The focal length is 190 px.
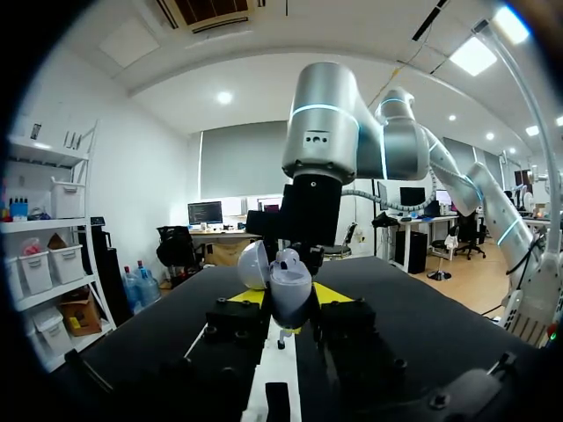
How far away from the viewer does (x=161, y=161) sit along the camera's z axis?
2193 mm

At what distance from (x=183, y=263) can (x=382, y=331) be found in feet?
7.08

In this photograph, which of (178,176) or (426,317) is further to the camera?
(178,176)

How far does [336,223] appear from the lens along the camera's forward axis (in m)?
0.19

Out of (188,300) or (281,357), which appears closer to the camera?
(281,357)

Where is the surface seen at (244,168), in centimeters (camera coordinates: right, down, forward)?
(-75.8, -76.2, 293.2)

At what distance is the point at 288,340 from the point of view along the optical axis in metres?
0.23

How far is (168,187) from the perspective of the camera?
7.918 feet

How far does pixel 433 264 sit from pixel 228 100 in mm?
3748

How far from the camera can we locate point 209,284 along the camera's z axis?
487 mm

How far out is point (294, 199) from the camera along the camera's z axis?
7.92 inches

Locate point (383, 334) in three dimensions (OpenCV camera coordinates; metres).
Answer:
(0.146, 0.189, 0.219)

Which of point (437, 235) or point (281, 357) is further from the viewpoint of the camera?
point (437, 235)

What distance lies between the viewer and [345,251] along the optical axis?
1.62 metres

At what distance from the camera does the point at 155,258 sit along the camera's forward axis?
6.597 ft

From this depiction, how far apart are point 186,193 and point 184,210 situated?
311 millimetres

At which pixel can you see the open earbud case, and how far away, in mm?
(288,295), 98 mm

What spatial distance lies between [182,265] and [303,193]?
2.17 meters
